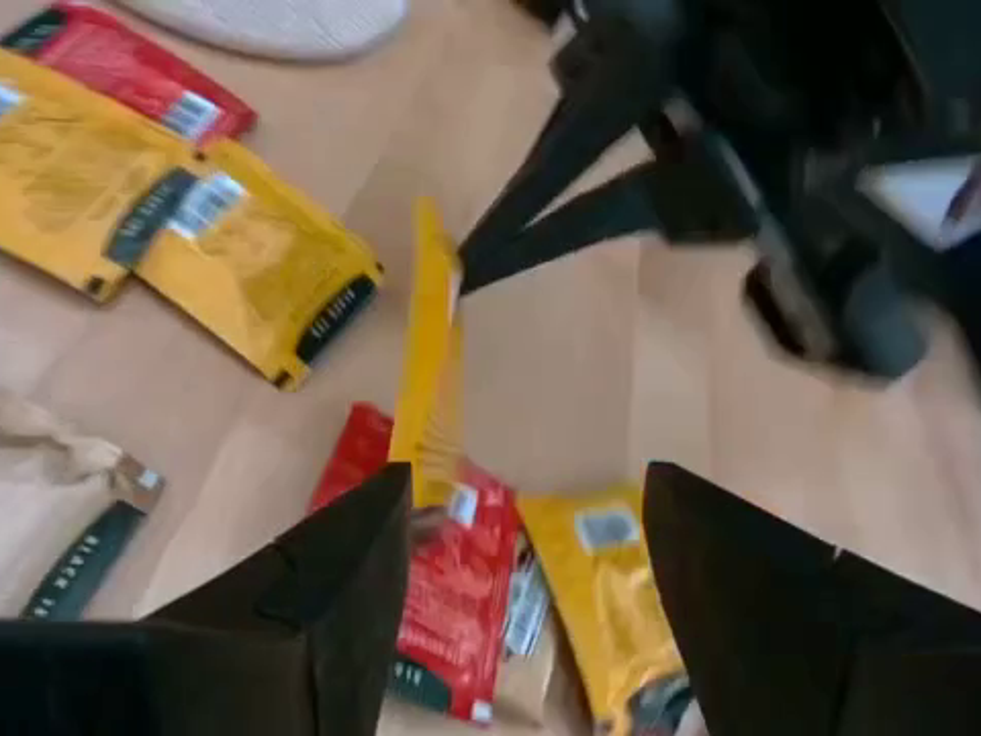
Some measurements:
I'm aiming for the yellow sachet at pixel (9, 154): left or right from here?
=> Left.
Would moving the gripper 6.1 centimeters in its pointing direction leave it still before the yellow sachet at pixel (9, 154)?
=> Yes.
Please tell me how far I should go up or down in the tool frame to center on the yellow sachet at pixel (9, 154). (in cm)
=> 5.1 centimeters up.
